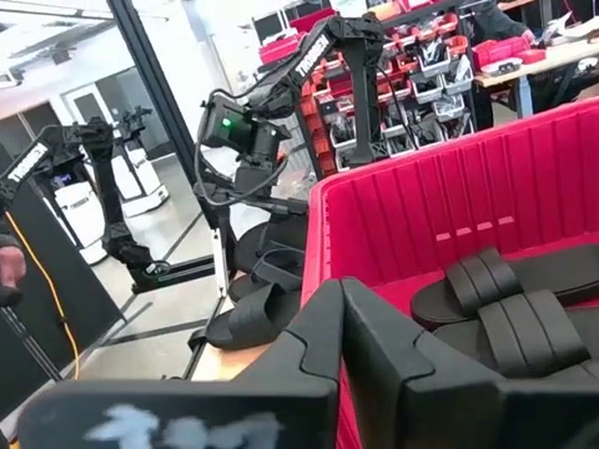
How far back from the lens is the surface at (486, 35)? about 2.373 meters
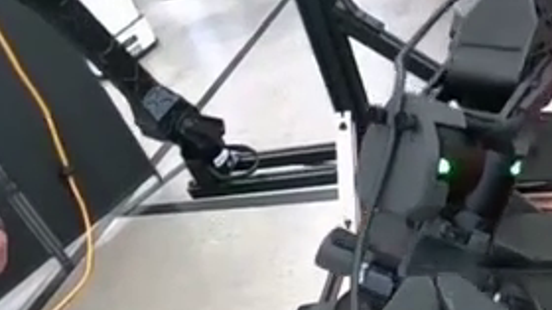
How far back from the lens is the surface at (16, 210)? about 2.473 meters
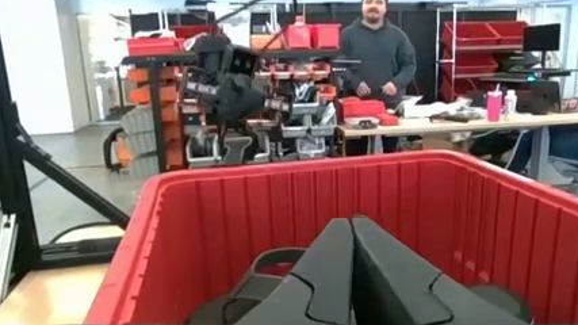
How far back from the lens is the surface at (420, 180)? about 0.625 meters
